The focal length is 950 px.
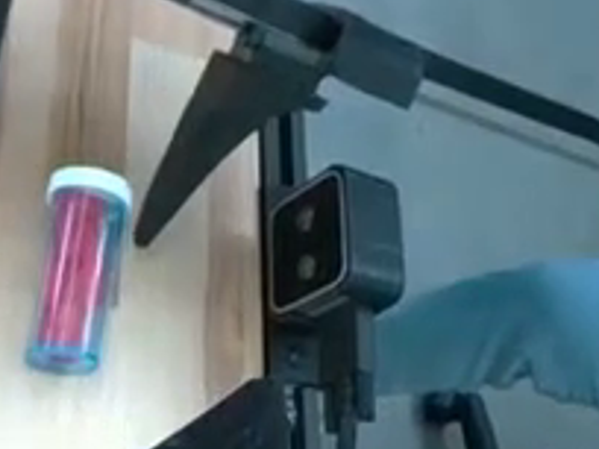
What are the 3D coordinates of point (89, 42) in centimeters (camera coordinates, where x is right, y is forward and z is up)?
(-7.7, 36.1, 6.7)

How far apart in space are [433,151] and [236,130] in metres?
1.372

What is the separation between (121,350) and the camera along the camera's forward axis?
0.318m

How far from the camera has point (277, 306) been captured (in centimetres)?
33.8

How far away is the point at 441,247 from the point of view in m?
1.569

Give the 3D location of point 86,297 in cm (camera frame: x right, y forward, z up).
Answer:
(-6.5, 29.9, -2.3)

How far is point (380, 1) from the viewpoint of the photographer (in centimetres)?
173.5

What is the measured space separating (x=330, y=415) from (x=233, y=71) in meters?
0.118

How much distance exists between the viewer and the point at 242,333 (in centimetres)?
34.4

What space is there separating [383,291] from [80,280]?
9.7 cm

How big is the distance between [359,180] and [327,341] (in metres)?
0.056

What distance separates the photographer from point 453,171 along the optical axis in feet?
5.453

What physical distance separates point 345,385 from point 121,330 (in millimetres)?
76

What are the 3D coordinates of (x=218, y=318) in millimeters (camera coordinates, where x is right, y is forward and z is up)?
(-28, 341, -34)

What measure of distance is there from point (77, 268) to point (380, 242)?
0.099m

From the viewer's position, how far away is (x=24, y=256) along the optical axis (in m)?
0.313

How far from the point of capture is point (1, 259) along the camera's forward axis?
1.013 feet

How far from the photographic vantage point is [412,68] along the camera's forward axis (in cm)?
30.4
